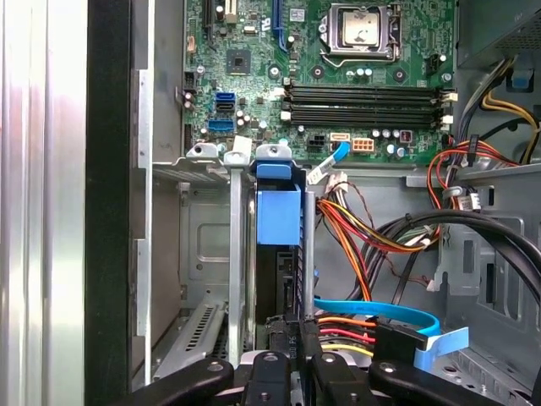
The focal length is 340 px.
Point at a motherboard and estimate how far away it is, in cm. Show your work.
Position in the image: (307, 75)
Opposite edges: (184, 79), (452, 82)
Apparent size = sqrt((452 - 184)^2 + (82 - 79)^2) = 268 px
Actual size ≈ 24.9 cm
Depth = focal length * actual size / apparent size = 340 * 24.9 / 268 = 31.6 cm
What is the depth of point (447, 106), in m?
0.294
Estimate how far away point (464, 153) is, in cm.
27.9
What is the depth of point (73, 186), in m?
0.321
